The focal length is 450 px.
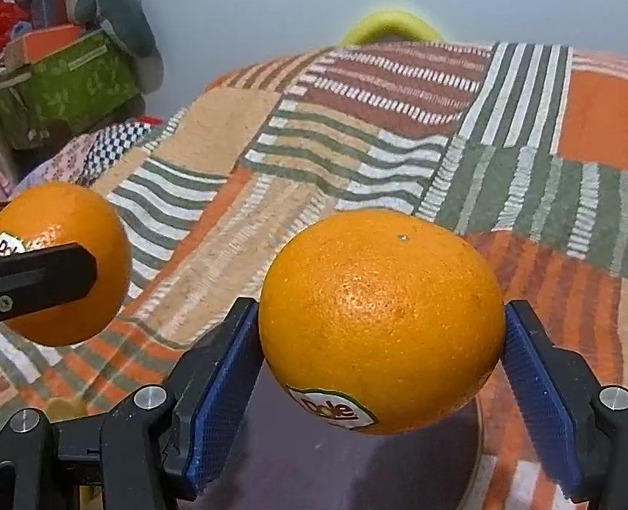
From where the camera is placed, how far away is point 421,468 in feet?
0.708

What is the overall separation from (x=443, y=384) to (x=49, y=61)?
1543 mm

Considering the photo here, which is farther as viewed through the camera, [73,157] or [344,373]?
[73,157]

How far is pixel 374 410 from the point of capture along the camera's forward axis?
9.5 centimetres

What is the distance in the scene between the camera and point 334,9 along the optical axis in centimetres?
118.4

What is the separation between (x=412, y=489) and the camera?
209 millimetres

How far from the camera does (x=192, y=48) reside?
4.744ft

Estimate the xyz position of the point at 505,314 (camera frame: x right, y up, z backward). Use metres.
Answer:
(0.046, -0.015, -0.103)

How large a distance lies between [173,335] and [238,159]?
20.7 cm

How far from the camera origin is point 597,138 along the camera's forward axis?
1.276 feet

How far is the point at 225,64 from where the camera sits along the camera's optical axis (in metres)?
1.443

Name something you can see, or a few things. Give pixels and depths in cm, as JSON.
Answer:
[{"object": "striped patchwork blanket", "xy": [540, 181], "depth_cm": 36.4}, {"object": "dark round plate", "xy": [334, 505], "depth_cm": 21.7}]

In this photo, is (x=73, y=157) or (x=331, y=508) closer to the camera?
(x=331, y=508)

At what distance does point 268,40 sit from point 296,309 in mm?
1413

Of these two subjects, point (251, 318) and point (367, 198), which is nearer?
point (251, 318)

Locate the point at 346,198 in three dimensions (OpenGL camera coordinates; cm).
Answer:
(3.0, 5.2, -41.8)

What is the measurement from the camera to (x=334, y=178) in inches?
17.04
